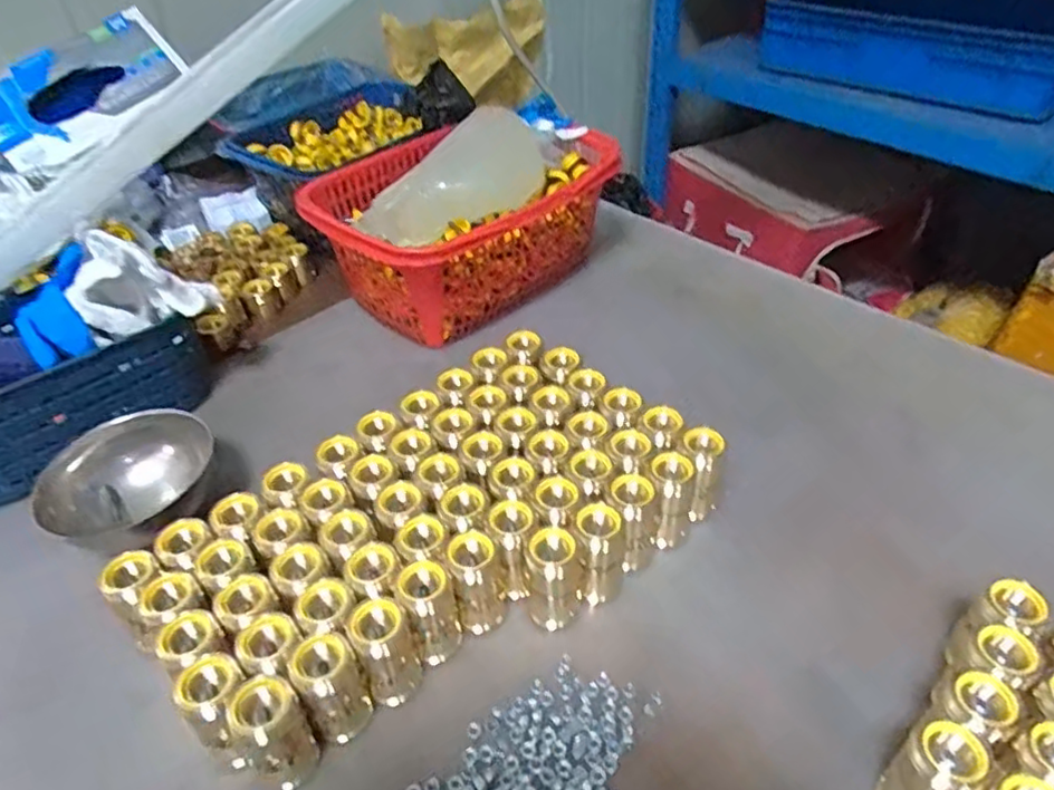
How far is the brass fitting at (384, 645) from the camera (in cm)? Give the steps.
Edge pixels: (364, 600), (407, 700)
True size ≈ 6.0 cm
Size in the image = √((407 - 364)² + (700 - 600)²) = 109 px
Focal length ≈ 710 px
Distance from the camera = focal length × true size / size in the image = 710 × 6.0 / 109 = 39.1 cm
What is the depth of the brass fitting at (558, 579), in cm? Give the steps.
Edge pixels: (553, 527), (556, 631)
True size ≈ 6.2 cm
Size in the image = √((556 - 553)² + (631 - 527)²) = 104 px
Distance from the camera = focal length × true size / size in the image = 710 × 6.2 / 104 = 42.3 cm
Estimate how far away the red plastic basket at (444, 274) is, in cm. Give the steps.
Edge pixels: (345, 284), (620, 146)
True size ≈ 30.4 cm
Size in the image = √((620 - 345)² + (284 - 146)²) = 308 px
Distance from the camera = focal length × true size / size in the image = 710 × 30.4 / 308 = 70.1 cm
